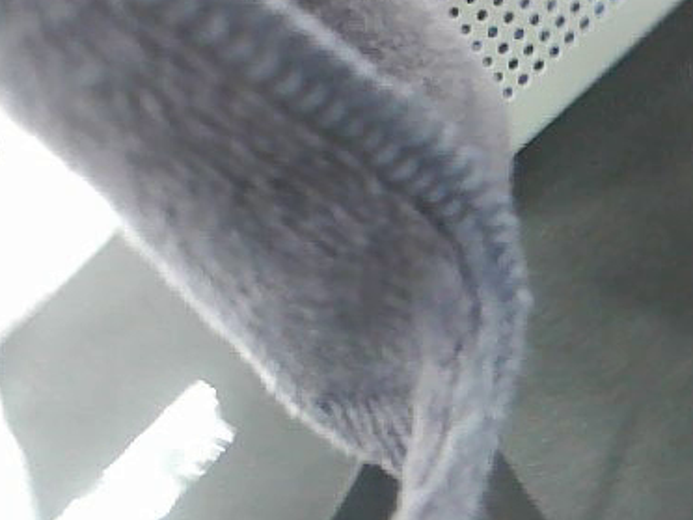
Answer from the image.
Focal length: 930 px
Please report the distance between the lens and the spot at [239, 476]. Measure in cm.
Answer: 44.7 cm
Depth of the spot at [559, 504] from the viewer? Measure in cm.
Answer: 32.3 cm
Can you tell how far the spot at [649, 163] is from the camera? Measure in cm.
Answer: 40.6 cm
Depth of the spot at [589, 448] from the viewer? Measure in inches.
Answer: 13.0 in
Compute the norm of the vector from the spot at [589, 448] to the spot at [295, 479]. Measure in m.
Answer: 0.145 m
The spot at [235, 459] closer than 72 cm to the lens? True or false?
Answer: true
